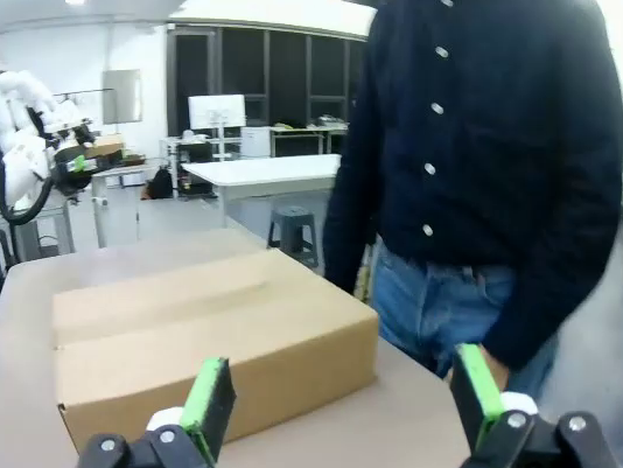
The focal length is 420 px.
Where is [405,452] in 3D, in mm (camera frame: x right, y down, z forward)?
(97, 228, 394)

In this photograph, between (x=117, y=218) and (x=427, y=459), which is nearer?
(x=427, y=459)

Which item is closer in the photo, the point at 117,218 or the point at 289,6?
the point at 117,218

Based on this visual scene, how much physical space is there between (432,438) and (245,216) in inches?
149.23

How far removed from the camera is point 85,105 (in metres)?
5.489

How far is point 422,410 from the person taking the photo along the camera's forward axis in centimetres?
45.7

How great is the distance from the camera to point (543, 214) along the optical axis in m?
0.477

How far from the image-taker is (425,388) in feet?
1.633

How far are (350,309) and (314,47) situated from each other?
21.494ft

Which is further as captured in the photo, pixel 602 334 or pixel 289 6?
pixel 289 6

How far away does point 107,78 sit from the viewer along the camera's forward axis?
218.26 inches

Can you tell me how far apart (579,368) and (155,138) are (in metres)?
6.150

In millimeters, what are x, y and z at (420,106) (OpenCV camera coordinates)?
(144, -169, 531)

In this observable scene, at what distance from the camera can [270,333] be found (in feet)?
1.413

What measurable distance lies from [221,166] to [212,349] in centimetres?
183.9

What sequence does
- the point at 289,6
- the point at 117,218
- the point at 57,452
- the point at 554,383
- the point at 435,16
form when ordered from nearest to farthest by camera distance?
the point at 57,452, the point at 435,16, the point at 554,383, the point at 117,218, the point at 289,6

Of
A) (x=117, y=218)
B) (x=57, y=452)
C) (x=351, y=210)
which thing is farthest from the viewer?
(x=117, y=218)

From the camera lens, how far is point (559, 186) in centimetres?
44.7

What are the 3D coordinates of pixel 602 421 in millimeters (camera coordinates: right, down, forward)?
(1214, 786, 1340)

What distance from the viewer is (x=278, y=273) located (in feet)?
1.888

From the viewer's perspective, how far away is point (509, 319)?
1.543ft

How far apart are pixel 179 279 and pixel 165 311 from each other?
0.087 metres

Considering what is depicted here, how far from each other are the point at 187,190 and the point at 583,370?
14.885 feet
